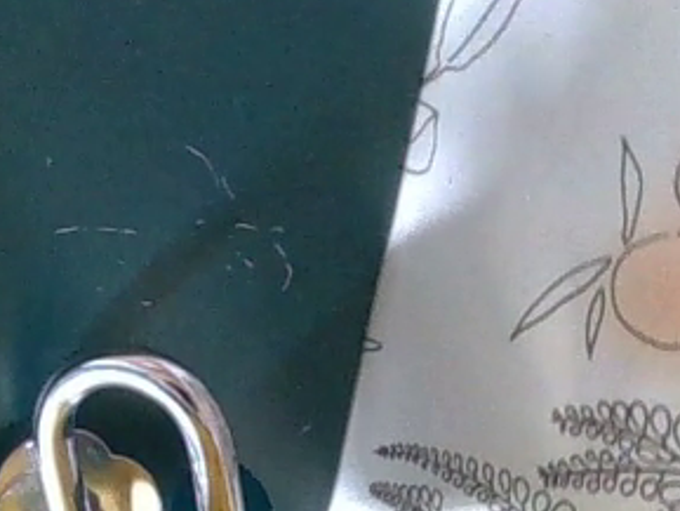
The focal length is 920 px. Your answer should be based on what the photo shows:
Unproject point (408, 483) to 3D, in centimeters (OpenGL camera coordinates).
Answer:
(0.8, -2.9, -11.6)

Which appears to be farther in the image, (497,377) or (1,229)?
(497,377)

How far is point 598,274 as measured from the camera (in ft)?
0.306

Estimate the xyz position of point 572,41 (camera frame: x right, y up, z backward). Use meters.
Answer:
(0.022, 0.021, -0.093)

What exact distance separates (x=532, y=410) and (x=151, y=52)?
5.4 centimetres

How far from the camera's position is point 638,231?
3.53 inches

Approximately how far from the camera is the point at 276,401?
0.108 meters

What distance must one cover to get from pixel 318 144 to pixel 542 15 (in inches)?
1.01

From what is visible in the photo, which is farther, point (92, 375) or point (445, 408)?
point (445, 408)

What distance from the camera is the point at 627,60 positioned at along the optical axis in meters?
0.089

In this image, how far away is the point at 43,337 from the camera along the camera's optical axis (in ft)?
0.272

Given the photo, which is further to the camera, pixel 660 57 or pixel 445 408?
pixel 445 408

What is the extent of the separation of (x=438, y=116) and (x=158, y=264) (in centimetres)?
3.8

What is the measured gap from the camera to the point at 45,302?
0.268 ft

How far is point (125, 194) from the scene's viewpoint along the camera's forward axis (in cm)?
8.3

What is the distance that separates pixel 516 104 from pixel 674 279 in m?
0.024

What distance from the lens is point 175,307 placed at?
0.302 feet
